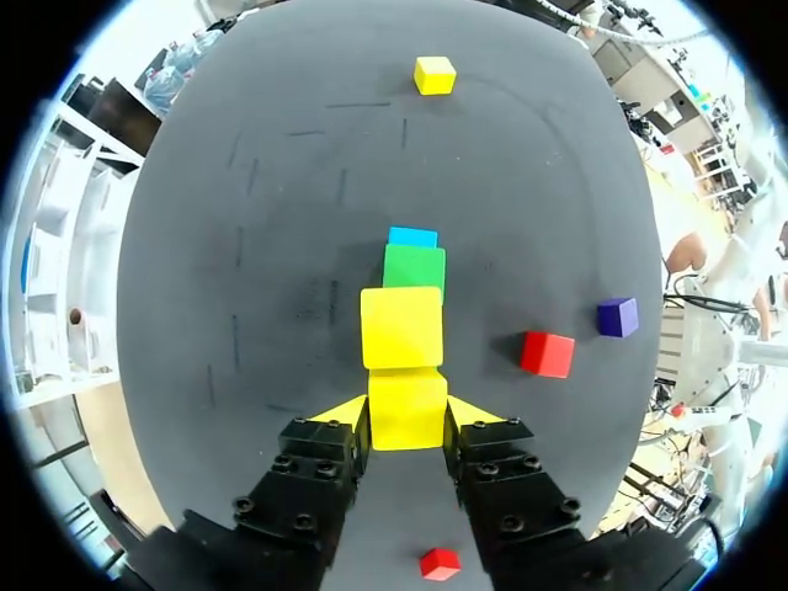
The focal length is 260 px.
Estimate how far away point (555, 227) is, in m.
0.20
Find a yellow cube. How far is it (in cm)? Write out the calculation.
Position in the image: (400, 317)
Endpoints: (400, 287), (403, 367)
Size in pixels = sqrt((403 - 400)**2 + (367 - 287)**2) = 80 px
Actual size ~ 3.0 cm
Depth = focal length * actual size / size in pixels = 260 * 3.0 / 80 = 9.8 cm
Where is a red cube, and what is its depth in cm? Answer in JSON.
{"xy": [548, 351], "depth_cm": 16.1}
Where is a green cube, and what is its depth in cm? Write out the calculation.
Position in the image: (411, 265)
Endpoints: (385, 268), (443, 274)
Size in pixels = sqrt((443 - 385)**2 + (274 - 268)**2) = 58 px
Actual size ~ 2.9 cm
Depth = focal length * actual size / size in pixels = 260 * 2.9 / 58 = 13.0 cm
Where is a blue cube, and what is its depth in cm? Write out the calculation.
Position in the image: (411, 237)
Endpoints: (390, 234), (437, 239)
Size in pixels = sqrt((437 - 390)**2 + (239 - 234)**2) = 47 px
Actual size ~ 3.0 cm
Depth = focal length * actual size / size in pixels = 260 * 3.0 / 47 = 16.6 cm
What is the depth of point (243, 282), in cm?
17.7
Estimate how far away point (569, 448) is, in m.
0.19
